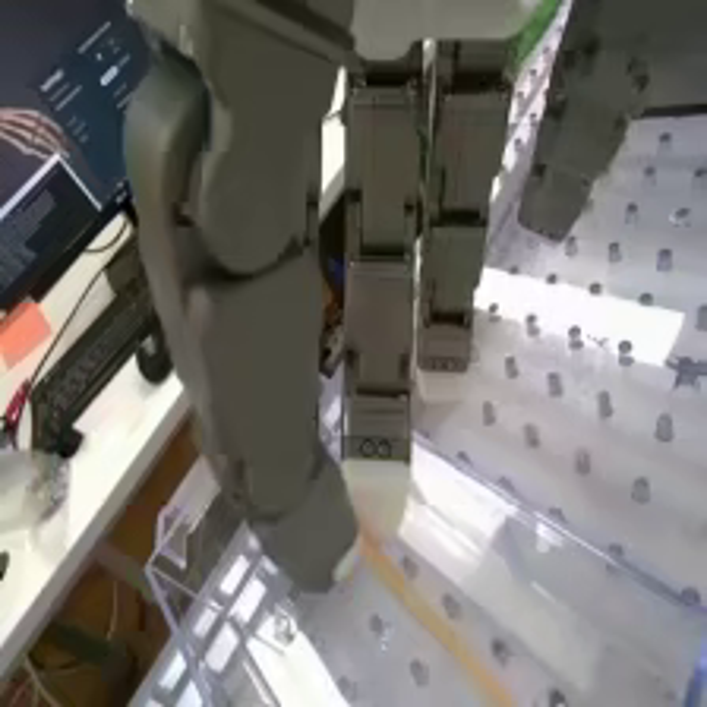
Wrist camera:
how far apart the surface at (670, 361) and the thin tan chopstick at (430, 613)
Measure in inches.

5.5 in

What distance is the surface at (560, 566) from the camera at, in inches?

7.1 in

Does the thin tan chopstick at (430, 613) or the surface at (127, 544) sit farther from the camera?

the surface at (127, 544)

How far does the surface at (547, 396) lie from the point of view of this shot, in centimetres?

22.0 cm

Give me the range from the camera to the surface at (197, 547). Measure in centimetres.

23.0 cm

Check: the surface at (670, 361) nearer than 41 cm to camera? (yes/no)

yes

